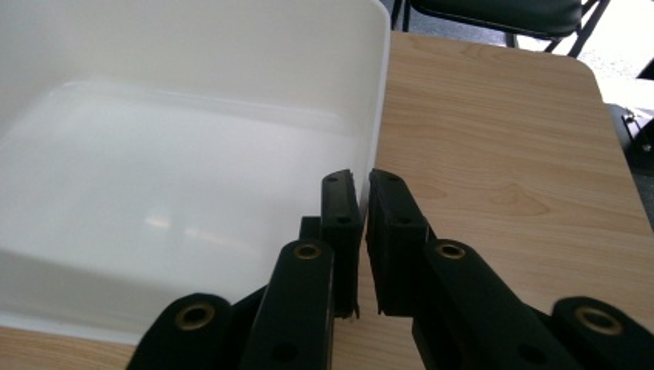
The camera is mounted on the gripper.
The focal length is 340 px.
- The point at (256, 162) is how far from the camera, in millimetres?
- about 234 millimetres
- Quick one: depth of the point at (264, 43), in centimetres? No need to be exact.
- about 23 centimetres
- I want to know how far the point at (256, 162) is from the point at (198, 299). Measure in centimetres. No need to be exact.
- about 18 centimetres
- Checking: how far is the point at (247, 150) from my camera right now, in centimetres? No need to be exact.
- about 24 centimetres
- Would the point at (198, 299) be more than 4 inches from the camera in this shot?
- nope
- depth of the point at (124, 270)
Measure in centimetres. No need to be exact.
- about 19 centimetres
